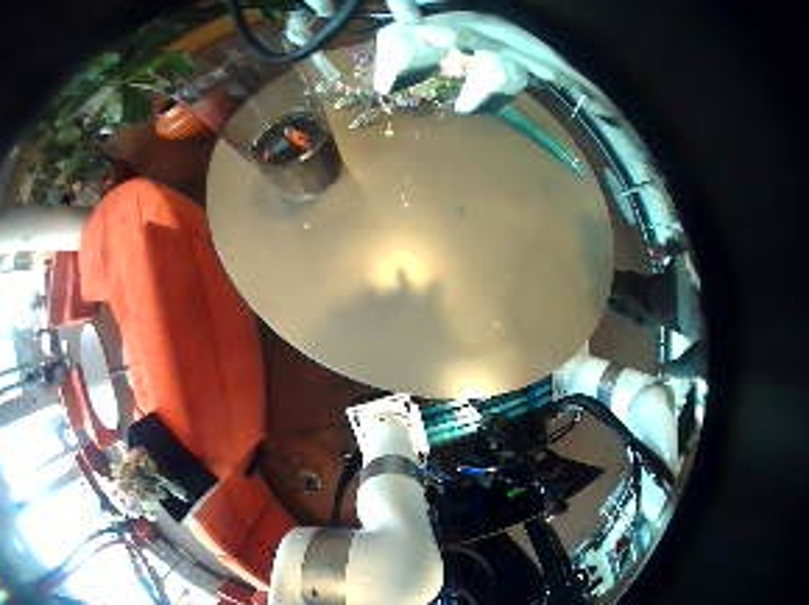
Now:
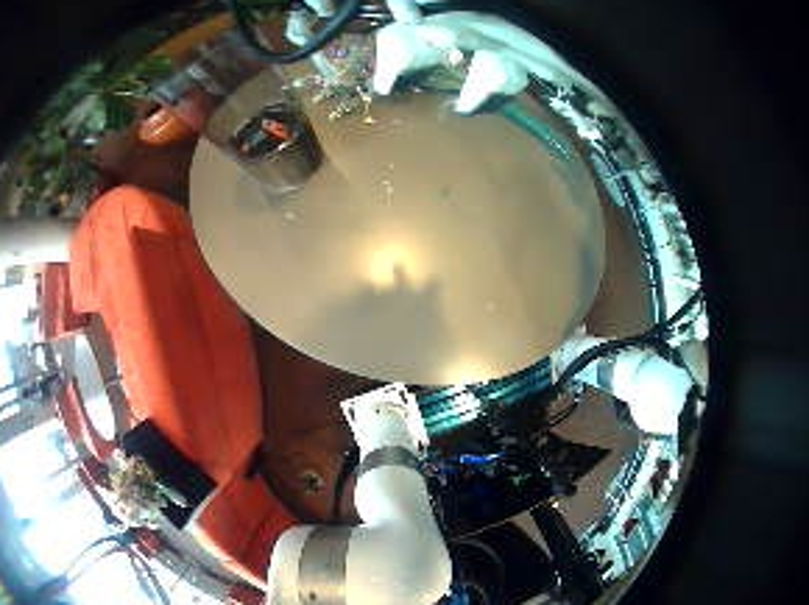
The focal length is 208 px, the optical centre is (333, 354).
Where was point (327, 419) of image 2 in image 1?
[328, 422]
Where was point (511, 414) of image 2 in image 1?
[511, 429]
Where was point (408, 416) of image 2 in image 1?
[411, 426]
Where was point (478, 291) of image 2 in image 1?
[486, 307]
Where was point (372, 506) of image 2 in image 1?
[373, 511]
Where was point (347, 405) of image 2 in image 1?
[352, 412]
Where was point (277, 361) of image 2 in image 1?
[280, 361]
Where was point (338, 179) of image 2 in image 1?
[356, 191]
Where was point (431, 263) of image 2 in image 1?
[441, 275]
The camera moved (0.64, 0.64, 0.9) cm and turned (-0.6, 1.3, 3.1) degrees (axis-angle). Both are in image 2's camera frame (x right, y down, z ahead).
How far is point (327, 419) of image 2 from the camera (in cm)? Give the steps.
Match in image 1: (328, 422)
Lens distortion: small
With the camera's turn undone = (328, 422) rotated by (0.6, -1.3, -3.1) degrees = (327, 420)
Disparity in y = 420 - 419 = 1 px, too small to triangulate
Estimated depth ≈ 112.2 cm
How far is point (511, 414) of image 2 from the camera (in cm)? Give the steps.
Match in image 1: (511, 429)
Lens distortion: too large to triangulate
Estimated depth ≈ 34.3 cm
